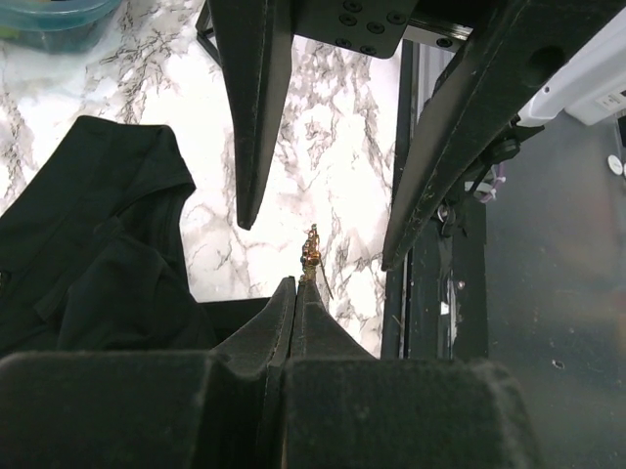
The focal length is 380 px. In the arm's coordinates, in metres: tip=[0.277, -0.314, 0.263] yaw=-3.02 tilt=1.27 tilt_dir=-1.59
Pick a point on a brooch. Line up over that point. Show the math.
Brooch: pixel (312, 256)
Going straight down, the gripper lands at: (207, 344)
Offset right in the image ≈ 0.002 m
Offset up in the image ≈ 0.011 m
Image right, in the arm's axes = (cos(yaw), sin(yaw)) = (cos(-3.02), sin(-3.02)) = (-0.993, -0.121)
Image up, in the arm's axes = (-sin(yaw), cos(yaw)) = (0.121, -0.993)
Move = offset right × image right + offset up × image up = 0.002 × (-0.993, -0.121) + 0.011 × (0.121, -0.993) = (-0.001, -0.011) m
New position = tip + move = (0.277, -0.314) + (-0.001, -0.011) = (0.276, -0.325) m
Length of the move = √((-0.001)² + (-0.011)²) = 0.011 m
Already lined up (within 0.02 m)? 0.011 < 0.02, so yes
